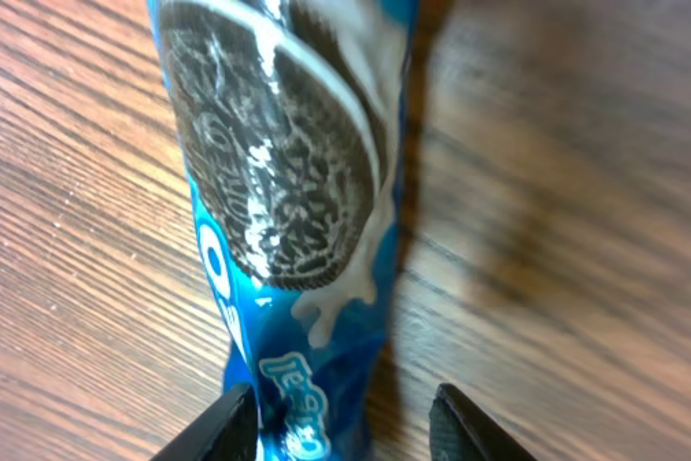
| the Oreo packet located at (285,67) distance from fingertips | 6.9 cm |
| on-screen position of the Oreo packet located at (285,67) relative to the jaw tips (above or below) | above |
